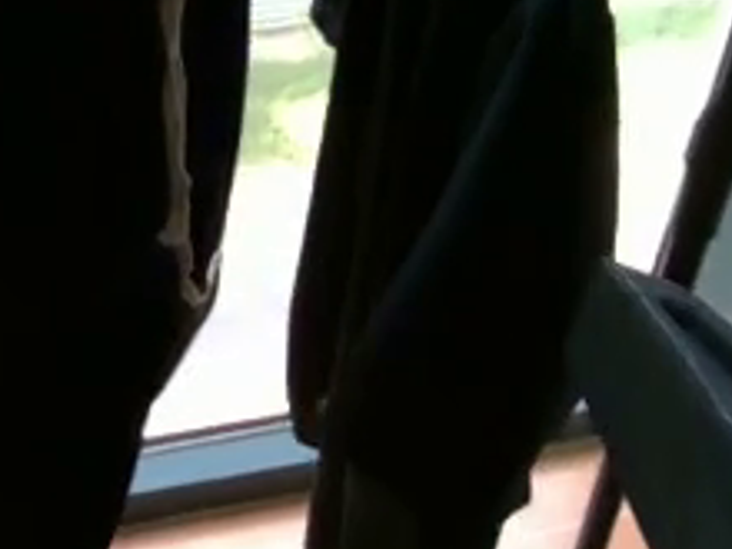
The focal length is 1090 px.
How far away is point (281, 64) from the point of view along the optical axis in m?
1.275

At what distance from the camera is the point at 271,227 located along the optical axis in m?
1.429

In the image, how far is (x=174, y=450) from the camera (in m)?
1.461

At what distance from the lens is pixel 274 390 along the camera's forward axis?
1.548 meters

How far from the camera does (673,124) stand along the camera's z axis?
54.42 inches

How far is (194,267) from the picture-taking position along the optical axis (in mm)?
557

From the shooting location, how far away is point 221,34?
508 mm

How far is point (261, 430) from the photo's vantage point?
1517 millimetres

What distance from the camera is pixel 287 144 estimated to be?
1.358m
